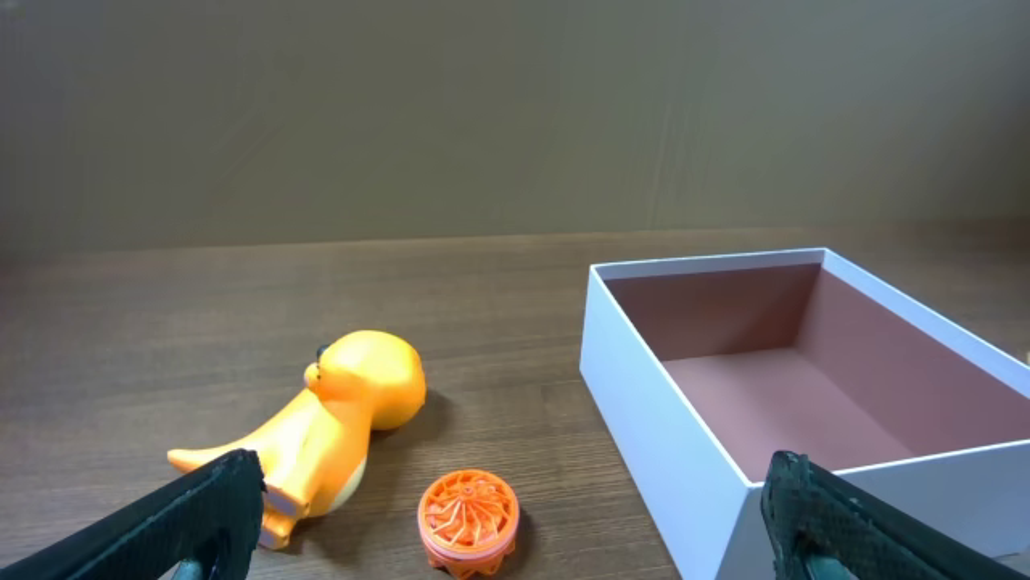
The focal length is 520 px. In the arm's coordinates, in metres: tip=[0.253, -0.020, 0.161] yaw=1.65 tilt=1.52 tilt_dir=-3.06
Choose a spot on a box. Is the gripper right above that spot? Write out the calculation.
Box: pixel (662, 435)
Spot straight below the gripper: below the image
Gap right in the image ≈ 0.078 m
Gap up in the image ≈ 0.131 m
Image right, in the arm's axes = (cos(yaw), sin(yaw)) = (cos(1.65), sin(1.65)) = (-0.079, 0.997)
Image up, in the arm's axes = (-sin(yaw), cos(yaw)) = (-0.997, -0.079)
Move = gap right × image right + gap up × image up = 0.078 × (-0.079, 0.997) + 0.131 × (-0.997, -0.079) = (-0.137, 0.067) m
Target = tip + move = (0.253, -0.020) + (-0.137, 0.067) = (0.116, 0.047) m
Distance to move = √((-0.137)² + 0.067²) = 0.153 m
Lined up (within 0.02 m)? 0.153 ≥ 0.02, so no
